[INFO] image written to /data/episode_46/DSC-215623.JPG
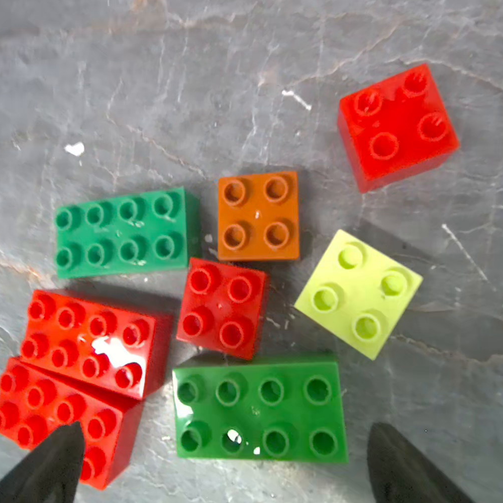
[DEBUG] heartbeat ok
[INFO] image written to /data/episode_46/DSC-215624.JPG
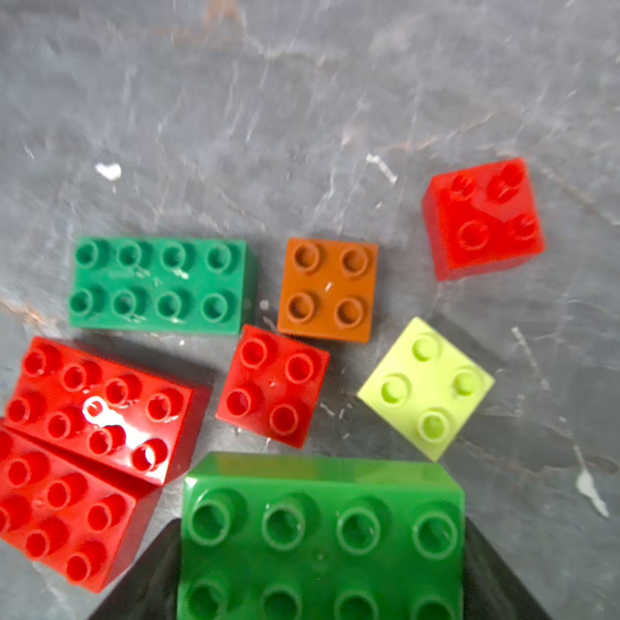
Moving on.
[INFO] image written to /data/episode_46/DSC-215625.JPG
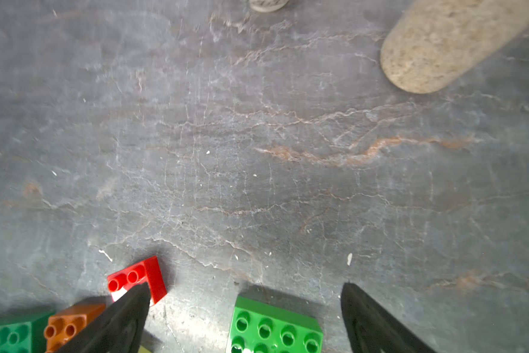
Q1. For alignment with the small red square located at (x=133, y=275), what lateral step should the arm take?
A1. 0.087 meters left

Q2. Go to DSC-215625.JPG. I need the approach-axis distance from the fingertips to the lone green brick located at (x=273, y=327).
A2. Approximately 0.022 meters

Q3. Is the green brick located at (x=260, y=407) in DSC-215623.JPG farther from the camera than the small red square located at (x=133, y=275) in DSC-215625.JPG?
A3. No

